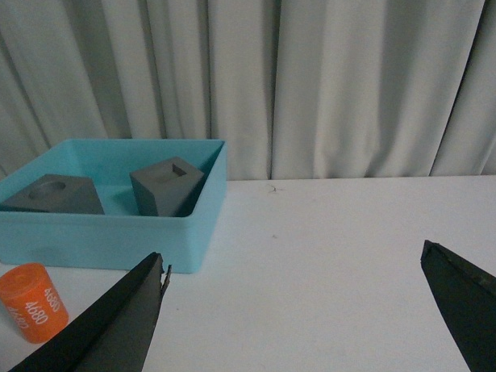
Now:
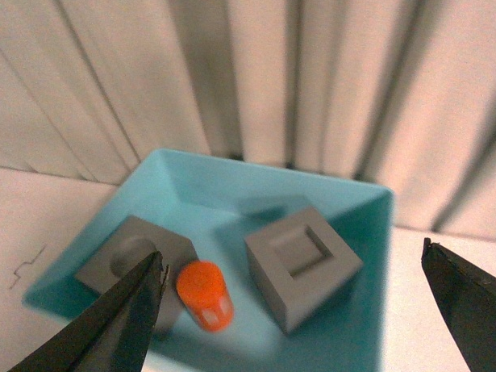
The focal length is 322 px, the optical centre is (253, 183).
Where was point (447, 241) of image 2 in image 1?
[276, 183]
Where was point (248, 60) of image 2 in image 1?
[125, 63]
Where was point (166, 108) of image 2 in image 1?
[74, 105]
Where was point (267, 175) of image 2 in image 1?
[148, 145]
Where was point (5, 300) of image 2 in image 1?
out of view
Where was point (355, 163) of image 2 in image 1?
[203, 131]
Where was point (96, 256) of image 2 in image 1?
[18, 193]
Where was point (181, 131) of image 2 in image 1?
[86, 124]
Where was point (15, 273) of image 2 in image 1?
out of view
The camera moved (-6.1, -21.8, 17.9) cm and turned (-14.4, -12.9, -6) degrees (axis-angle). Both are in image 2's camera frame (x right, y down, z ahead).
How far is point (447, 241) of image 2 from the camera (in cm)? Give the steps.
Same point in image 1: (276, 183)
Lens distortion: small
With the camera's turn undone = (276, 183) rotated by (14.4, 12.9, 6) degrees = (358, 105)
Parallax in y = 105 - 241 = -136 px
Pixels from centre = 105 - 183 = -78 px
Depth = (focal length * move down - pixels from centre * move ahead) / parallax = (322 * (-21.8) - (-78) * 17.9) / (-136) = (-7019.6 - (-1396.2)) / (-136) = -5623.4 / (-136) = 41.3 cm
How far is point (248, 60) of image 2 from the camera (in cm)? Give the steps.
Same point in image 1: (125, 63)
Lens distortion: small
With the camera's turn undone = (125, 63) rotated by (14.4, 12.9, 6) degrees = (210, -40)
Parallax in y = -40 - 60 = -100 px
Pixels from centre = -40 - 183 = -223 px
Depth = (focal length * move down - pixels from centre * move ahead) / parallax = (322 * (-21.8) - (-223) * 17.9) / (-100) = (-7019.6 - (-3991.7)) / (-100) = -3027.9 / (-100) = 30.3 cm
